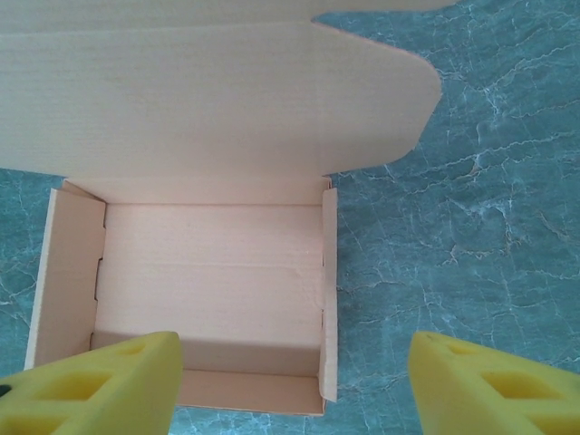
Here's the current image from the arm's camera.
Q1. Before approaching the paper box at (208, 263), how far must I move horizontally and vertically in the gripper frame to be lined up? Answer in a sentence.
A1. Shift 53 millimetres to the left and 50 millimetres down.

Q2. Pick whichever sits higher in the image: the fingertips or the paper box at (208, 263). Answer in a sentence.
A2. The paper box at (208, 263) is higher in the image.

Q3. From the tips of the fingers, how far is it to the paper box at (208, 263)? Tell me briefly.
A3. About 136 millimetres.

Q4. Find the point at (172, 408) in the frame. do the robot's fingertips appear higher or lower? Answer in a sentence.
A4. In the frame, the robot's fingertips appear higher than the point at (172, 408).

